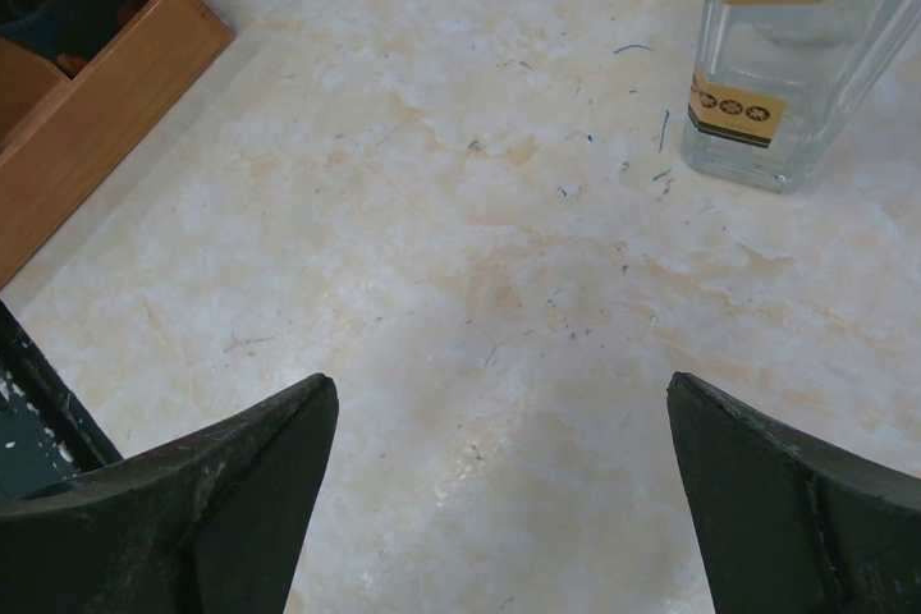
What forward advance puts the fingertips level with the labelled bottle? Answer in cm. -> 10 cm
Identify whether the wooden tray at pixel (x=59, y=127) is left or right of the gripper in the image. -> Left
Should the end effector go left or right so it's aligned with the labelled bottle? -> Right
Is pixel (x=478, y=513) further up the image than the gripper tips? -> No
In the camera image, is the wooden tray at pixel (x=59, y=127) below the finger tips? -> No
